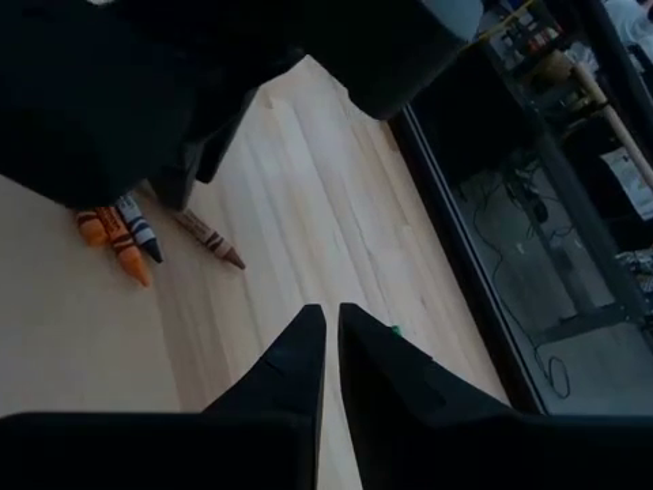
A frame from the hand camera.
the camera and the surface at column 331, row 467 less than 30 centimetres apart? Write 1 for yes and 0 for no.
1
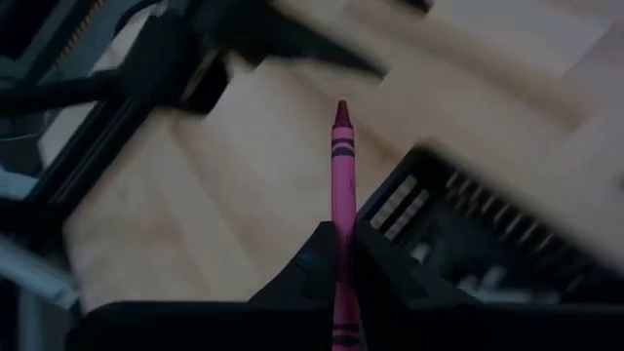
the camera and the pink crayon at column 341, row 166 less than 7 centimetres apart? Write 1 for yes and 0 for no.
0
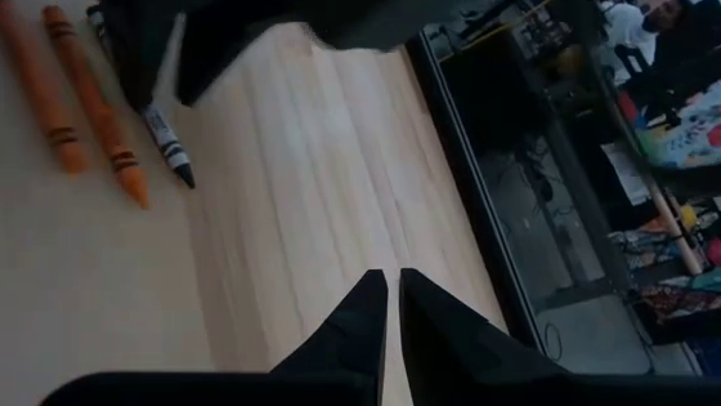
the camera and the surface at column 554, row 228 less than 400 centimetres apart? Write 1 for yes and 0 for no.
1
